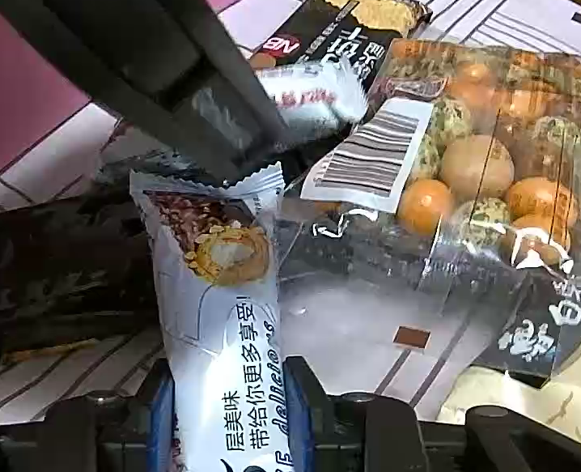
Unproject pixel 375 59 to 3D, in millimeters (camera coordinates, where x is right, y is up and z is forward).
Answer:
(38, 77, 256)

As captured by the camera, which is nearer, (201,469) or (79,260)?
(201,469)

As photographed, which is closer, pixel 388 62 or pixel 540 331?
pixel 540 331

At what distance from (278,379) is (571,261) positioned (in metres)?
0.079

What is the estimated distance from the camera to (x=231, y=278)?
0.480ft

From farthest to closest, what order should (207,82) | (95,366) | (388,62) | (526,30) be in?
(526,30) > (388,62) > (95,366) > (207,82)

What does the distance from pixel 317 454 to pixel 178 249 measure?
0.070m

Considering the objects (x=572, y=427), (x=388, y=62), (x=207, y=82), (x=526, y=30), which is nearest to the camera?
(x=207, y=82)

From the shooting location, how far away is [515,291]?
0.458ft

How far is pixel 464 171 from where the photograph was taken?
0.531 feet

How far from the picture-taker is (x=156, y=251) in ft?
0.498

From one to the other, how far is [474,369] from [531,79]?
0.119 meters

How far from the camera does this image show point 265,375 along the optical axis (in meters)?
0.132

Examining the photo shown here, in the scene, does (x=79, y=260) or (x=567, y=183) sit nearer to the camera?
(x=567, y=183)

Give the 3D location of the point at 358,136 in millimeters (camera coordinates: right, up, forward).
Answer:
(20, 29, 177)

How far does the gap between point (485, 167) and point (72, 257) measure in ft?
0.419

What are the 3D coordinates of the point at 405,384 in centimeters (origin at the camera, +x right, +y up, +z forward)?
(3.4, -4.3, 17.1)

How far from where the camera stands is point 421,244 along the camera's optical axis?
15.1cm

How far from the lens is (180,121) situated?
0.301 ft

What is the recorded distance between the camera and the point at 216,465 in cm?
12.0

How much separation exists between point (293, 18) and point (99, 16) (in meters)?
0.220

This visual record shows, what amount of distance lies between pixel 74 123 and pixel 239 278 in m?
0.137

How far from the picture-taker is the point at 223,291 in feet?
0.472
